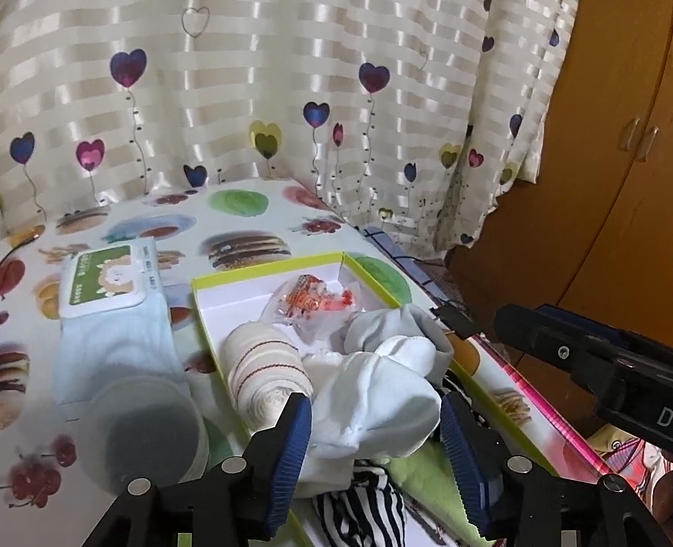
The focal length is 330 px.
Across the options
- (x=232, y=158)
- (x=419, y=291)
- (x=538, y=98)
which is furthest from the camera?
(x=538, y=98)

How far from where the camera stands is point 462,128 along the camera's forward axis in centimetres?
74.7

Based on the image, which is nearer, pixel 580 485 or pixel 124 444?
pixel 580 485

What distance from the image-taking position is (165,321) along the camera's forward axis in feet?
0.616

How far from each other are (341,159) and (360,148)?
53 millimetres

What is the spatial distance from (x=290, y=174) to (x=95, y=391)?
51.5cm

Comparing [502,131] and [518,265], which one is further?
[518,265]

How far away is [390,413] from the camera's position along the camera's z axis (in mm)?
130

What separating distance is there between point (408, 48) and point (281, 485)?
726 millimetres

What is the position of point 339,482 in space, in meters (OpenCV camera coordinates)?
(-0.001, 0.100, 0.138)

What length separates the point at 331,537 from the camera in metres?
0.126

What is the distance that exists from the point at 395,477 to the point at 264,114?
1.867 feet

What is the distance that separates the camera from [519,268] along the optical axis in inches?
34.08

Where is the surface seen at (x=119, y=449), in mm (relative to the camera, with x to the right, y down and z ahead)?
(-102, 74, 112)

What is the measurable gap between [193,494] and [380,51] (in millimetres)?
701

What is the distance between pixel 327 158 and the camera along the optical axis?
1.983 feet

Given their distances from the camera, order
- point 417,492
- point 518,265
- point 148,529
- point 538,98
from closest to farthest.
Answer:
point 148,529, point 417,492, point 538,98, point 518,265

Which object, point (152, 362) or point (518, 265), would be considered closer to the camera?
point (152, 362)

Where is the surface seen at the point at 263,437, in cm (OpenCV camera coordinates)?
(-2.3, 4.7, 8.8)

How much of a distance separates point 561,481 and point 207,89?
582 millimetres

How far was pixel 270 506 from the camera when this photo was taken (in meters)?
0.063

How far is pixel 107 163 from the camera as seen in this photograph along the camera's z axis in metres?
0.415

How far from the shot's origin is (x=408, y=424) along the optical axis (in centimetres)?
12.8
